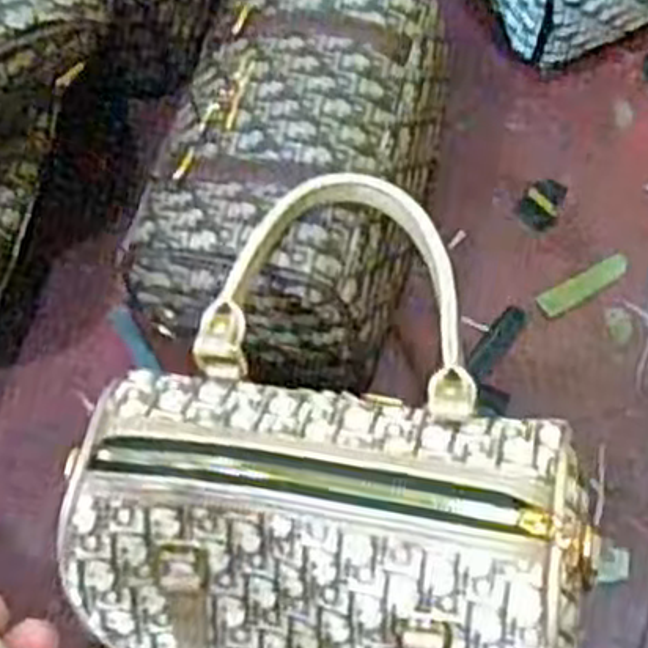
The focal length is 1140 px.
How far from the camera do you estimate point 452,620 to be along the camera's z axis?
1.495 ft

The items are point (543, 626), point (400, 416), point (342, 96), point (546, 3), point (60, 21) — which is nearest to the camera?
point (543, 626)

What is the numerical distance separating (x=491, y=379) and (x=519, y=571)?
0.694 feet

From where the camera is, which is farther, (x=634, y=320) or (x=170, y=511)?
(x=634, y=320)

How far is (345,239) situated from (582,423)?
17.4 cm

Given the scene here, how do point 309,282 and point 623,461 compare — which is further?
point 623,461

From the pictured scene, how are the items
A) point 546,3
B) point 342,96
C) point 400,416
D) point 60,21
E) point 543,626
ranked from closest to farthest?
point 543,626 → point 400,416 → point 60,21 → point 342,96 → point 546,3

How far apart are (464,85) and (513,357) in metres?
0.21

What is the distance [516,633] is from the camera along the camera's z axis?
44.6 cm

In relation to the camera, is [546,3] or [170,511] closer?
[170,511]

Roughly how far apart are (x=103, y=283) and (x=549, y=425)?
363 millimetres

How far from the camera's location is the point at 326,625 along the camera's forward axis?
0.48 m

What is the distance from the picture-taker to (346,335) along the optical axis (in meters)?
0.58

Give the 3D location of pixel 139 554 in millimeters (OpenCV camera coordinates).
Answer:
(-76, 95, 490)

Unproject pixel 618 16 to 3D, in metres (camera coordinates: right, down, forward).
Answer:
(0.186, -0.193, 0.697)

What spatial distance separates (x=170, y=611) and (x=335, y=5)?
1.106 ft

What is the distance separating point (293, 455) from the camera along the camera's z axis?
475 mm

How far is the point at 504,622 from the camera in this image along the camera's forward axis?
447 millimetres

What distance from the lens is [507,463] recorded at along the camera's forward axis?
18.19 inches

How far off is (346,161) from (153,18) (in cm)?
22.0

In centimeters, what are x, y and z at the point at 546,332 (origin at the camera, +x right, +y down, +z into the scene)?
(13.0, 0.5, 66.2)

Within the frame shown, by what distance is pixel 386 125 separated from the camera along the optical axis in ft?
1.98

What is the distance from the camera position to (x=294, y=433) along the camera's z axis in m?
0.48
